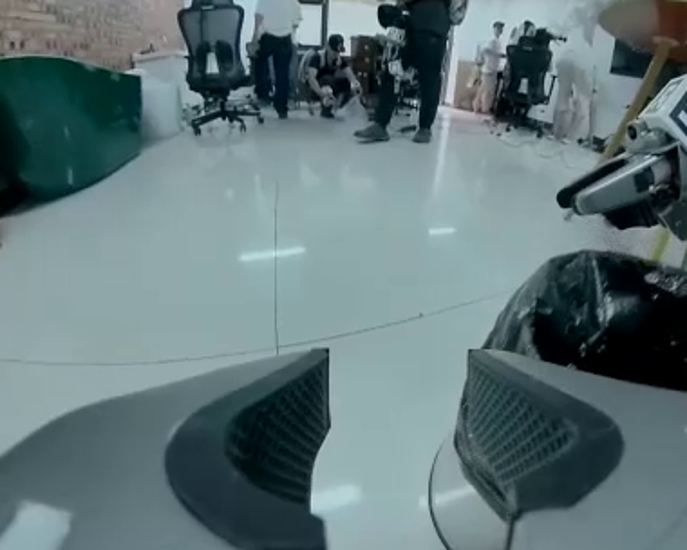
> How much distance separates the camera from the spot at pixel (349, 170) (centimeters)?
124.9 centimeters.
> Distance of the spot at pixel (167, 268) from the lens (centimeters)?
67.6 centimeters.
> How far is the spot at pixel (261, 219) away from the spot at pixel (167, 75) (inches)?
111.7 inches.
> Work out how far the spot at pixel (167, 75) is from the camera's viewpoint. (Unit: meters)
2.235 meters.
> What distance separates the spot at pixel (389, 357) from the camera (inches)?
18.8 inches.
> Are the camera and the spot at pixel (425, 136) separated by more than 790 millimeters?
Yes.
